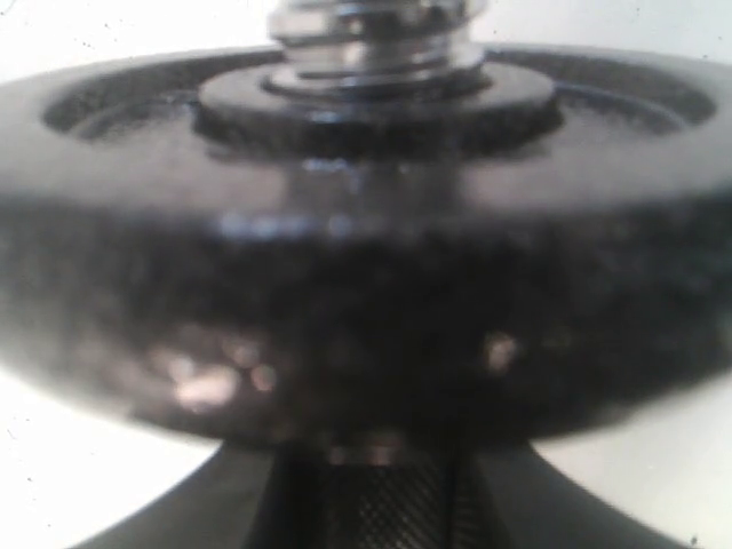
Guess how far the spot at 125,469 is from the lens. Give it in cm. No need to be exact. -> ~20 cm.
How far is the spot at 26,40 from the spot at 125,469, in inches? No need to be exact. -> ~6 in.
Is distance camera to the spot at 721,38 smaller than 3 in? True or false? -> False.
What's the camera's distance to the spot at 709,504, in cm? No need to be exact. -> ~14 cm.
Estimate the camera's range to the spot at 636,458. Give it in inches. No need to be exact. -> ~6 in.
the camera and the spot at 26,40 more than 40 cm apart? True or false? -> False.
